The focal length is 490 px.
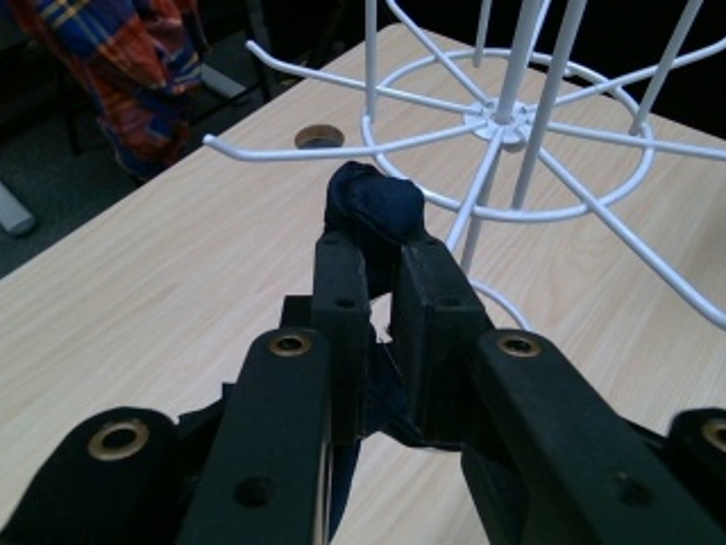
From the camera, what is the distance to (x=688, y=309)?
37.8 centimetres

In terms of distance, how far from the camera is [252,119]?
51.5 cm

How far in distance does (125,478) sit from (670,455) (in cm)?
6.5

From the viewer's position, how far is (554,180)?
46.0 centimetres

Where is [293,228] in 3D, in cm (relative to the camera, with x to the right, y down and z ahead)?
(-6.0, -3.8, 42.1)

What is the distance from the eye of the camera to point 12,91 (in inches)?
64.22

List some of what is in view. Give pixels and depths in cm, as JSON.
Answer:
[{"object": "cloth", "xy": [377, 205], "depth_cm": 11.5}, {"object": "rack", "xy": [507, 126], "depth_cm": 18.1}]

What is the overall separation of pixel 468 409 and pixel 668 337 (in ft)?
1.129

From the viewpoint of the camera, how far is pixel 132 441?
6.2 centimetres

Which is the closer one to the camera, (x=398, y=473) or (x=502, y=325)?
(x=398, y=473)

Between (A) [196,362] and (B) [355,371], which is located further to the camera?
(A) [196,362]

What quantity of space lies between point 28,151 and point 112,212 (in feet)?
4.377

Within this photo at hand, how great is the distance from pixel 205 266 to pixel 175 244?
0.038 metres

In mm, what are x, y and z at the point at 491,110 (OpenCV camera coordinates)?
(48, -61, 187)

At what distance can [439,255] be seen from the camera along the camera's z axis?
10.1 cm

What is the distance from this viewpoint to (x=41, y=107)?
1.581 meters

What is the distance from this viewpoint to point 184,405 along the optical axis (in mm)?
324

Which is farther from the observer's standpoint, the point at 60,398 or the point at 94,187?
the point at 94,187
